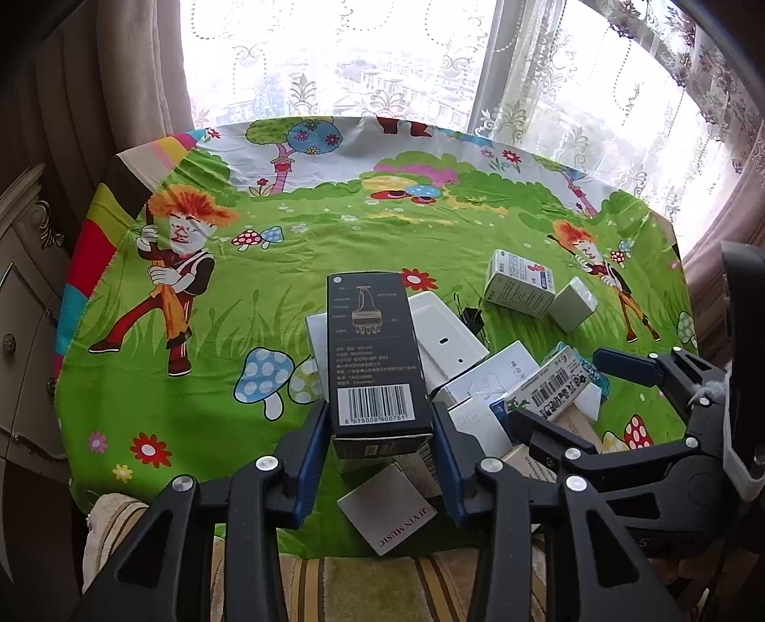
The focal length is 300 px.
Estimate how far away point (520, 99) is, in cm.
41.5
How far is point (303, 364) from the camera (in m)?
0.23
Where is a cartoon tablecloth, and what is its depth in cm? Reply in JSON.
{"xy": [286, 249], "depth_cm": 30.8}
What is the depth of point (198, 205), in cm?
31.6
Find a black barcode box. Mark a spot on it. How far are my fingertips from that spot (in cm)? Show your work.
Where the fingertips would meet: pixel (376, 407), depth ≈ 13.1 cm
Black barcode box: pixel (373, 354), depth ≈ 12.0 cm
Ahead = object depth - fingertip depth = 12.0 - 13.1 = -1.1 cm
Right of the fingertips ≈ -0.1 cm
Down from the fingertips ≈ -2.5 cm
Total distance = sqrt(ahead^2 + right^2 + down^2) = sqrt((-1.1)^2 + (-0.1)^2 + (-2.5)^2) = 2.7 cm
